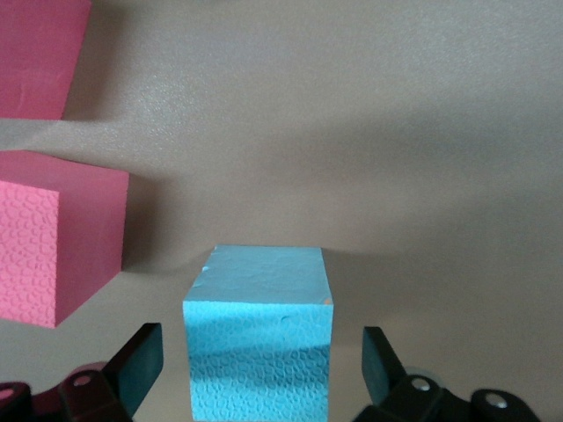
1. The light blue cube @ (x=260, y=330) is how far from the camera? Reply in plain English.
Around 0.132 metres.
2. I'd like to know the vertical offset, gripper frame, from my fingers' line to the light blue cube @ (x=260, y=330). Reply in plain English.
It's 0.020 metres up.
